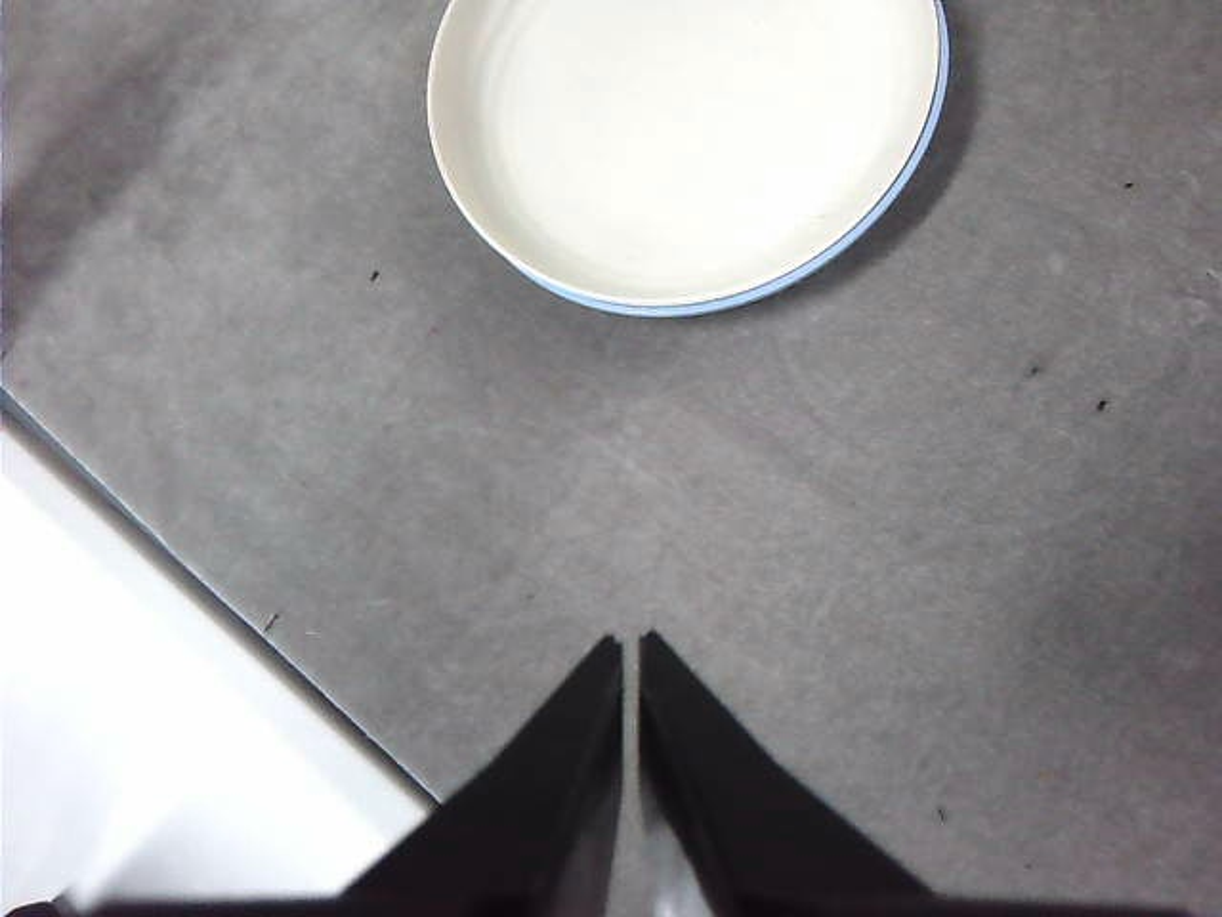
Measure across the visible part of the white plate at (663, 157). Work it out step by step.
Physical span ≈ 19.0 cm
Edge pixels: (436, 157), (919, 157)
Span in the image = 919 − 436 = 483 px
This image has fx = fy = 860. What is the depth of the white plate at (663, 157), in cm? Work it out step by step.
Distance = focal length × physical span / span in the image = 860 × 19.0 / 483 = 33.8 cm
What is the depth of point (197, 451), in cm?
39.3
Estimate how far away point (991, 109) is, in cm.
33.6
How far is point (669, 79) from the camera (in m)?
0.372
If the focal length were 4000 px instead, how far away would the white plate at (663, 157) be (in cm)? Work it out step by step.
Distance = focal length × physical span / span in the image = 4000 × 19.0 / 483 = 157.3 cm
